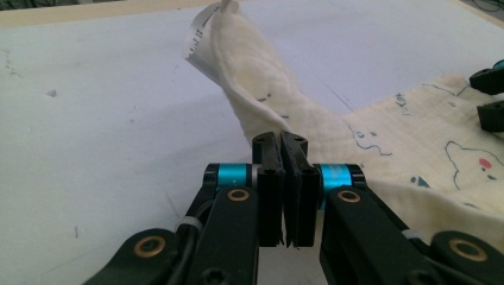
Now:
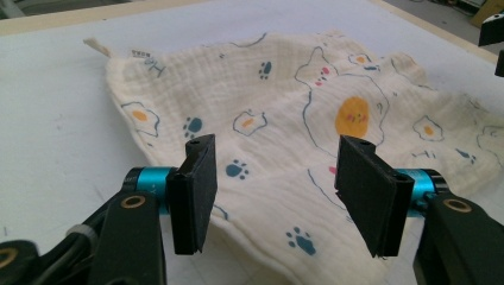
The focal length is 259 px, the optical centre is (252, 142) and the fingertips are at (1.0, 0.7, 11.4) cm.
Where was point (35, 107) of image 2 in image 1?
[110, 96]
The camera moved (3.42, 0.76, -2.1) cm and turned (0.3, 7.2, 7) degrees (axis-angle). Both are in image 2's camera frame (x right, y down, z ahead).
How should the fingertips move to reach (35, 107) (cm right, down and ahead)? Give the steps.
Same point in image 1: (110, 96)
Lens distortion: small, but the parallax is too slight for a reliable depth
Estimated depth: about 18.4 cm
Right of the camera: about -15.6 cm
Down from the camera: about -2.5 cm
From the fingertips = (right, down, depth) - fingertips = (-15.6, -2.5, 18.4) - (1.0, 0.7, 11.4) = (-16.6, -3.2, 7.0) cm
Would the fingertips close on that exact spot? no
